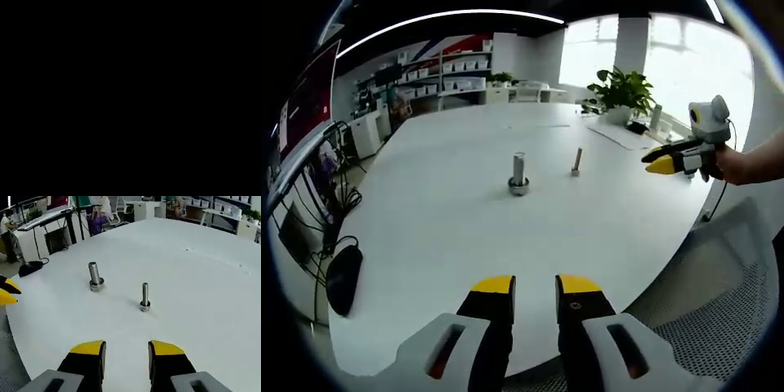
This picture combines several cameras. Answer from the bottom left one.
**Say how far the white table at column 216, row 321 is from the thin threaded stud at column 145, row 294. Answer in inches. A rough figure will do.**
6 in

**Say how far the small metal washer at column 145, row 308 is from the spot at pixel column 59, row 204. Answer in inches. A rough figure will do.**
28 in

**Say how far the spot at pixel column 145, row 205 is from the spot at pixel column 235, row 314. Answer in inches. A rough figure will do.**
132 in

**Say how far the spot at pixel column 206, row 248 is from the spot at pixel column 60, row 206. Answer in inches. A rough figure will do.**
30 in

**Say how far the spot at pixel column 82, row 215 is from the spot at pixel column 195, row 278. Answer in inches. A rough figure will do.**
87 in

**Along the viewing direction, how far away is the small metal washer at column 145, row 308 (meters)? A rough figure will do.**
0.26 m

